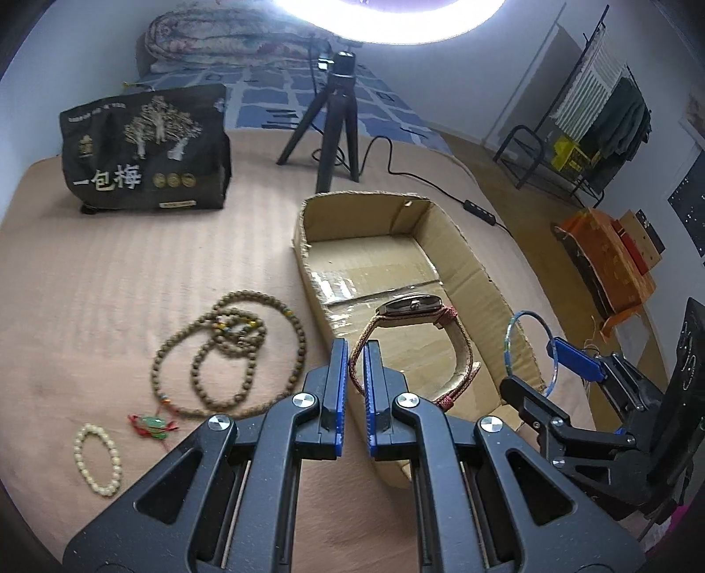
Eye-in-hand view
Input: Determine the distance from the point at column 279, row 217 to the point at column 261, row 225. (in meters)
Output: approximately 0.025 m
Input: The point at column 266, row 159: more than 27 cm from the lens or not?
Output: yes
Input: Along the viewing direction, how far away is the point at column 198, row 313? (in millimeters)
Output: approximately 215 mm
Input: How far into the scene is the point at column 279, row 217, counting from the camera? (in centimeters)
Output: approximately 30.9 cm
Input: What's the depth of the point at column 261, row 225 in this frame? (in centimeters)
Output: approximately 29.5 cm
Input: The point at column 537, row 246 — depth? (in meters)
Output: approximately 1.175 m
